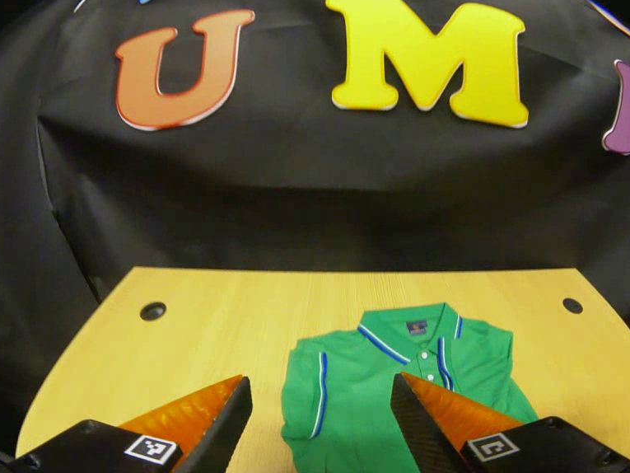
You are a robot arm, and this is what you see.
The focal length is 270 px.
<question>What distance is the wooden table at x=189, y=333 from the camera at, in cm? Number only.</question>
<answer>33.5</answer>
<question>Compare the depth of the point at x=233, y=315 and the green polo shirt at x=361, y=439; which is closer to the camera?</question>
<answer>green polo shirt at x=361, y=439</answer>
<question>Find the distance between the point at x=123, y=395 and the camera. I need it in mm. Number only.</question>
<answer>213</answer>
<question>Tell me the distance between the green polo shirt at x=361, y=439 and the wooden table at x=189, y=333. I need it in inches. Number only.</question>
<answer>11.2</answer>
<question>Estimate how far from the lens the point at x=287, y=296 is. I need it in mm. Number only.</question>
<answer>413</answer>
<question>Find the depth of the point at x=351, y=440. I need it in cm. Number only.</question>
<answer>19.4</answer>
